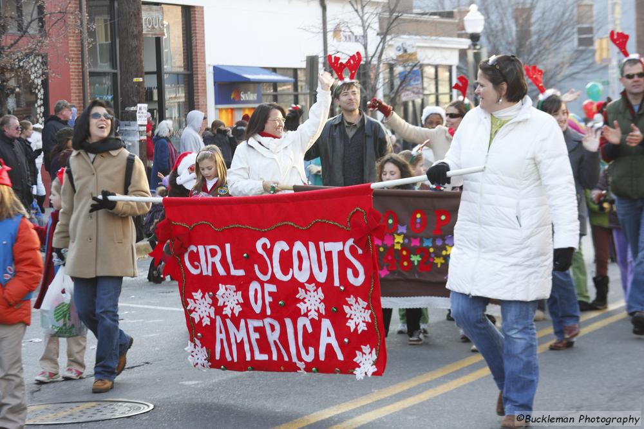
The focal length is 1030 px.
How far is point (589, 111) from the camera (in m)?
18.648
